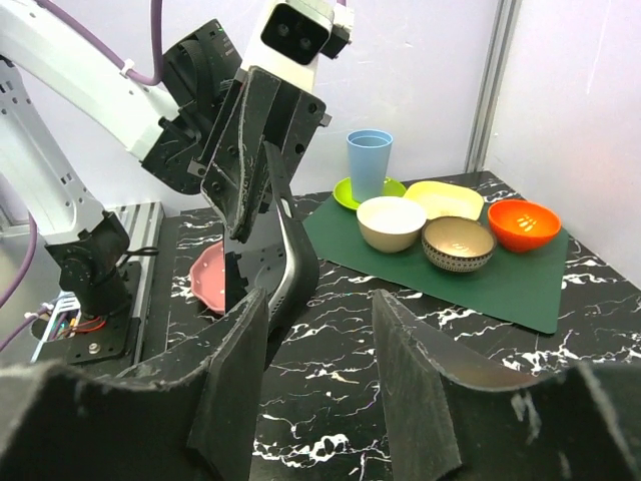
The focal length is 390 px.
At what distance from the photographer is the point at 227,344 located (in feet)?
0.30

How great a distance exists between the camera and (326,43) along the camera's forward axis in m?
0.28

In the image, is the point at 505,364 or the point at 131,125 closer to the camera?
the point at 131,125

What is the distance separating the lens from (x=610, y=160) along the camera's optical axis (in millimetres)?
613

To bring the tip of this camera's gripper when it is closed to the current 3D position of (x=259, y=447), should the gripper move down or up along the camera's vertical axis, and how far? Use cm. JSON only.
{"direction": "down", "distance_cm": 19.6}

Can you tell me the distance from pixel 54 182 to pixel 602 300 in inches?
29.47

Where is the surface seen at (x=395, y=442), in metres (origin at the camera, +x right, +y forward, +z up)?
(0.019, 0.105, -0.053)

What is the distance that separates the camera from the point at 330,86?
0.77 metres

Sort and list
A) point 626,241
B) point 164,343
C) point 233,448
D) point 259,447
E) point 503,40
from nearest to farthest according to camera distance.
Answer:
point 233,448 < point 259,447 < point 164,343 < point 626,241 < point 503,40

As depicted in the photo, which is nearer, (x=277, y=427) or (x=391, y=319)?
(x=391, y=319)

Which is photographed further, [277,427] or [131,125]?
[277,427]

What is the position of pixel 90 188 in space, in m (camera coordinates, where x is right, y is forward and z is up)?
(-0.472, 0.786, 0.113)

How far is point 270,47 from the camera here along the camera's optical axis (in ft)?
0.95

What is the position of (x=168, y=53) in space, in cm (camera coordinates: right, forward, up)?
(-13.4, 33.4, 16.4)

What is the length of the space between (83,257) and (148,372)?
48.3cm

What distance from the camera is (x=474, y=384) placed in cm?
6.1

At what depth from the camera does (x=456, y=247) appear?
0.64 meters

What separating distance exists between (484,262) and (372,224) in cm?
19.6

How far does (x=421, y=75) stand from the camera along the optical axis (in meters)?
0.80

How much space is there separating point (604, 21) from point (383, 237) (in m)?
0.46

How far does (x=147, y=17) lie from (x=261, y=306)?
696mm

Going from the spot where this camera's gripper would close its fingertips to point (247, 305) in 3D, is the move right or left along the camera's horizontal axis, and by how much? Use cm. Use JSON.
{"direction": "left", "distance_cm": 2.2}

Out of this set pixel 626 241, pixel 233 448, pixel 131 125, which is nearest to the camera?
pixel 233 448

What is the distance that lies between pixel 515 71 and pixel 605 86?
0.21 metres

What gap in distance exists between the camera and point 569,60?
2.144 ft

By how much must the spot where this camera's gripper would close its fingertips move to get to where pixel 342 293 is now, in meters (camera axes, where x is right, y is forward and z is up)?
(0.029, 0.452, -0.054)

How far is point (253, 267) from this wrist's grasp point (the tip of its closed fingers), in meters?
0.08
